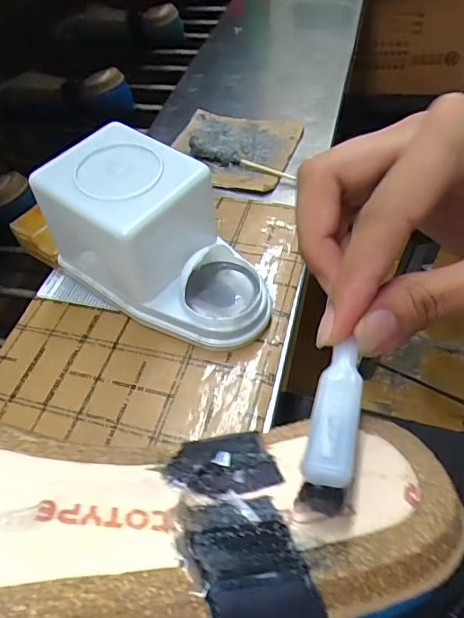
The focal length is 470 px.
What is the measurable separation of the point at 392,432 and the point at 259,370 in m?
0.214

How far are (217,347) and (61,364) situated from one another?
128 millimetres

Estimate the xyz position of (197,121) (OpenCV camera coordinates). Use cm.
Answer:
(-4.4, -23.8, 60.2)

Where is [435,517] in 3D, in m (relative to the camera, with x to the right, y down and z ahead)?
(0.055, 0.057, 0.129)

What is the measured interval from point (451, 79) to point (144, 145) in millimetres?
1357

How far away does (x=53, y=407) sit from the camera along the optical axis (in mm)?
360

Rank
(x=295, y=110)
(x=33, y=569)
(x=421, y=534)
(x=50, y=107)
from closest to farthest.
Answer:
(x=33, y=569) < (x=421, y=534) < (x=295, y=110) < (x=50, y=107)

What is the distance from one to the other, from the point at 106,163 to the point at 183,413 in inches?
7.84

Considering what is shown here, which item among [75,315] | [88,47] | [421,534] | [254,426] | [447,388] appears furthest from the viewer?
[447,388]

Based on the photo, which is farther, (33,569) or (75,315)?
(75,315)

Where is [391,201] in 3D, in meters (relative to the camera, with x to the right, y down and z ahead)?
(0.051, -0.034, 0.150)

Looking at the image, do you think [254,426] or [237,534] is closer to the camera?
[237,534]

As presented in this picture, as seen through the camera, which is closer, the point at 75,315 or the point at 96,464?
the point at 96,464

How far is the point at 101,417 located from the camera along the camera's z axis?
1.152 feet

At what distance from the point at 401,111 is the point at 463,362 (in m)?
0.802

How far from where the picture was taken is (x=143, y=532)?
11.8 centimetres

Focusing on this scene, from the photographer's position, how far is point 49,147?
0.725 metres

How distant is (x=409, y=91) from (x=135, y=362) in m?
1.371

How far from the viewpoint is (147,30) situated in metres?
0.863

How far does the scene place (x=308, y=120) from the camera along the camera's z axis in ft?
1.971

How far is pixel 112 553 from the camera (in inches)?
4.41

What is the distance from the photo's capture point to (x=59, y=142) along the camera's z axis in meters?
0.724

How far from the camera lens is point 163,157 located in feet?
1.193
